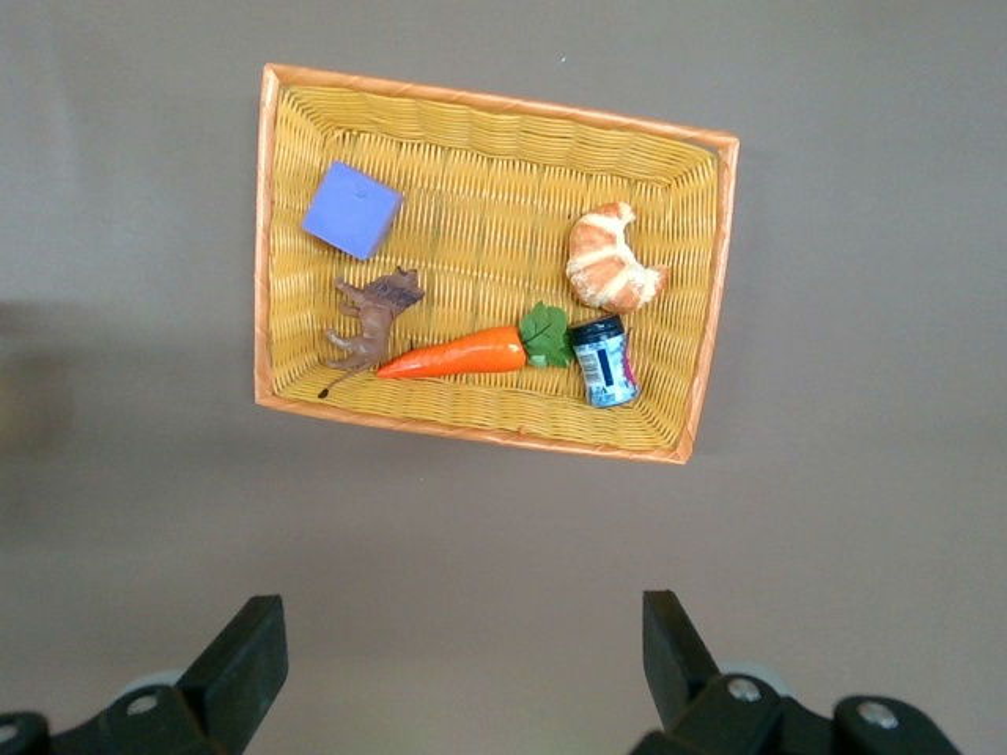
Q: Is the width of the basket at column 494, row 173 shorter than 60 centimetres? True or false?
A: True.
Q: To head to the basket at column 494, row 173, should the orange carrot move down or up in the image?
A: up
